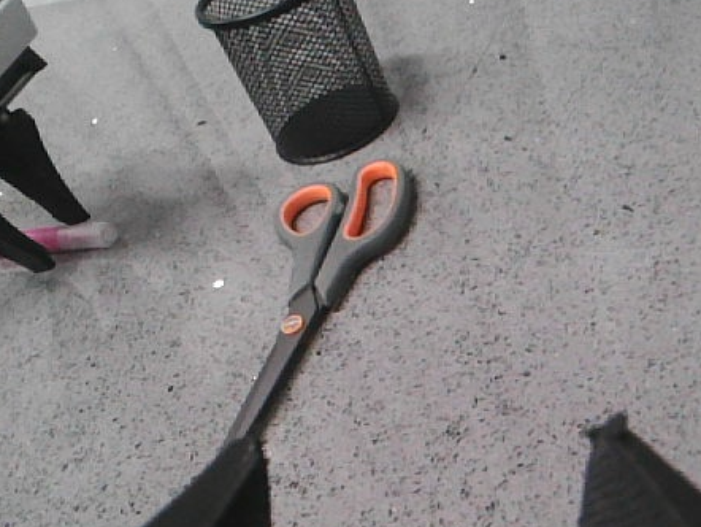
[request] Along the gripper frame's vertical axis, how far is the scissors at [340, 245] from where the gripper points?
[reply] 5.1 cm down
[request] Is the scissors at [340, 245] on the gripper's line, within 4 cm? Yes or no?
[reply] no
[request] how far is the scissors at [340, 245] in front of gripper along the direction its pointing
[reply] 27.2 cm
